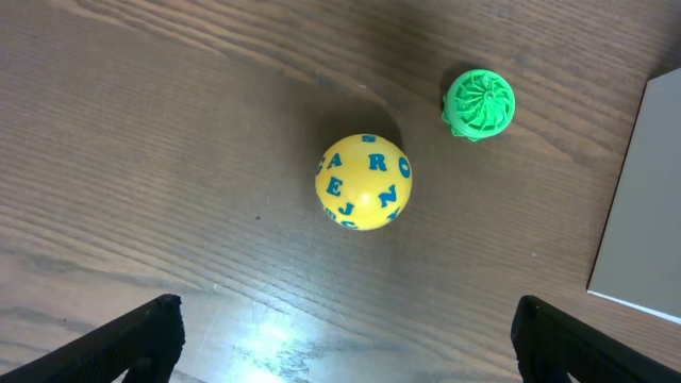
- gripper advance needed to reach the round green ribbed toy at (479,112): 18.4 centimetres
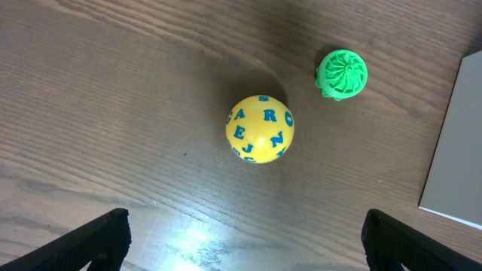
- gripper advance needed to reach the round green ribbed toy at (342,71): 18.8 centimetres
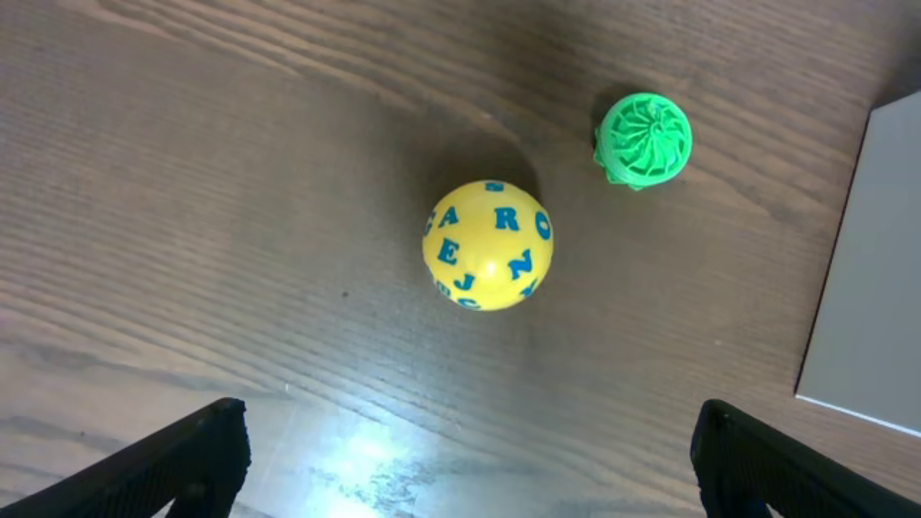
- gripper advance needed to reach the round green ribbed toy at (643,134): 19.1 centimetres
